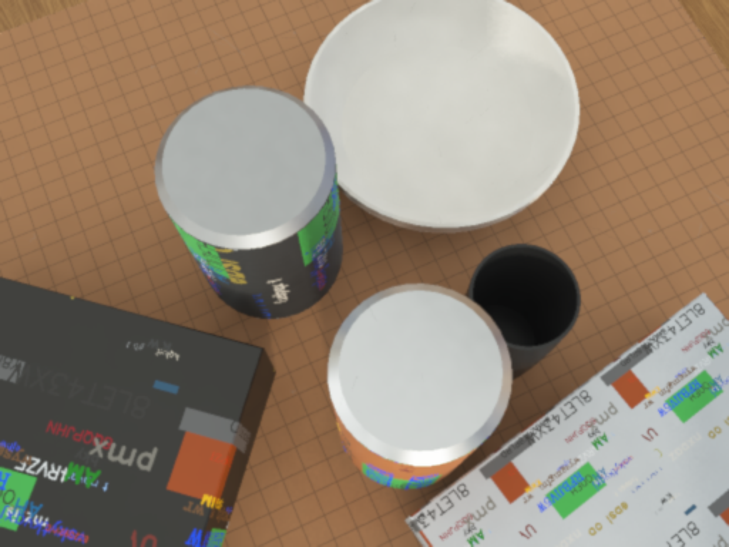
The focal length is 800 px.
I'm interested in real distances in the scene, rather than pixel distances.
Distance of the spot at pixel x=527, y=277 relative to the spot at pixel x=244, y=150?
14.3 centimeters.
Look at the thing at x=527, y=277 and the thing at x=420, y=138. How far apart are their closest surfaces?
3.2 centimeters.
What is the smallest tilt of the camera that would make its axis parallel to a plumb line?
19°.
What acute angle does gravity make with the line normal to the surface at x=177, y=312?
0°.
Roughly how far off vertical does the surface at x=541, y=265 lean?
0°.
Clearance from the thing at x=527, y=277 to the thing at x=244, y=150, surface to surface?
6.5 centimeters.
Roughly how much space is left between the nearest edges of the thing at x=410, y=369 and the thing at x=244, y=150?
4.2 centimeters.
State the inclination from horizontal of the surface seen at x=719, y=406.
0°.
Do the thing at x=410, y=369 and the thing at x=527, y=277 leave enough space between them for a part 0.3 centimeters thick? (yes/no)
Yes.
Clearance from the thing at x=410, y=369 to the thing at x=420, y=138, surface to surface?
6.0 centimeters.
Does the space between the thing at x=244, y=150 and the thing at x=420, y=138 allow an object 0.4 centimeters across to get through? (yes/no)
Yes.
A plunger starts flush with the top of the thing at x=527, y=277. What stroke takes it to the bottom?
7.8 centimeters.
